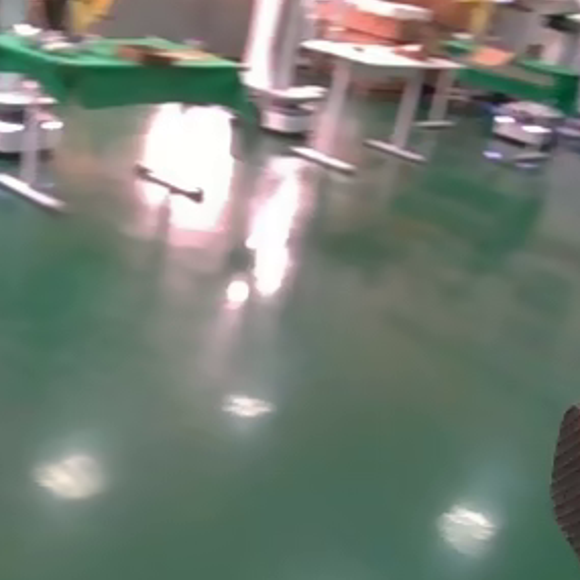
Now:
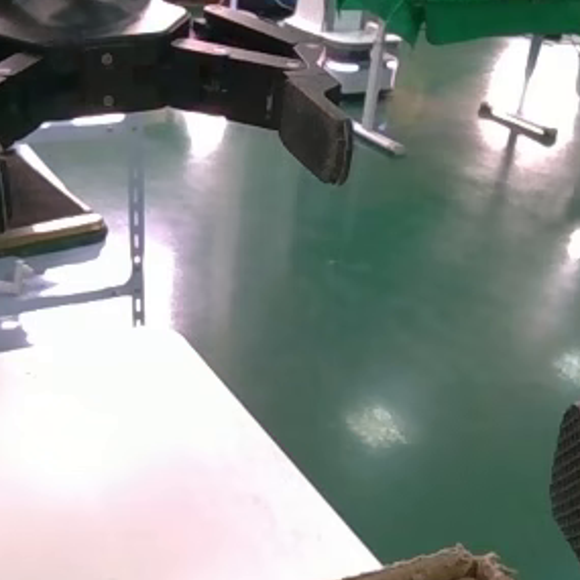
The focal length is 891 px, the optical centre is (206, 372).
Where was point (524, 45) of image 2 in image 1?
[175, 110]
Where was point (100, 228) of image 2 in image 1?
out of view
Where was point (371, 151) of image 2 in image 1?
[34, 211]
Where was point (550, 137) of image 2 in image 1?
[200, 196]
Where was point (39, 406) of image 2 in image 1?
out of view
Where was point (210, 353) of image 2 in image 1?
out of view
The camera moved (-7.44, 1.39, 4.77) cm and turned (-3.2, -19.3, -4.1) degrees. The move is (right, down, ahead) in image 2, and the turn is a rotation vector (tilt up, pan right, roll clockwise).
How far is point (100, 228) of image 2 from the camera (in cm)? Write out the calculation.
In image 1: out of view, so can't triangulate
Depth by eye ≈ 198.4 cm
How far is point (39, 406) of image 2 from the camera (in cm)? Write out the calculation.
In image 1: out of view, so can't triangulate
Depth by eye ≈ 104.4 cm
